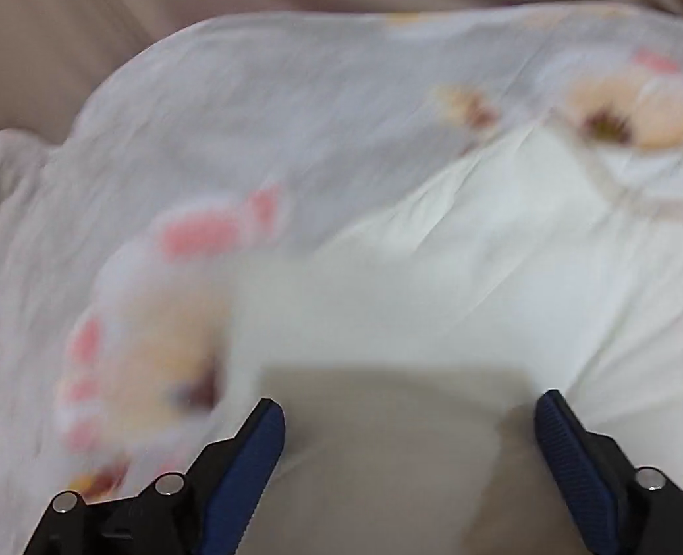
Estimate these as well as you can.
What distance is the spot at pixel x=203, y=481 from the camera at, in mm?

Depth: 78 mm.

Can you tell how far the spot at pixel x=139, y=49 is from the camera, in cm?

Estimated at 31.7 cm.

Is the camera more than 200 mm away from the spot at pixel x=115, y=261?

yes

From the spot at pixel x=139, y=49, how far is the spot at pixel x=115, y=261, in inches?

I'd say 8.6 in.

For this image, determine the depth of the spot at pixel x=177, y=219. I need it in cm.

26.4 cm or so.

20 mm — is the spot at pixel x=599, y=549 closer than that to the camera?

no

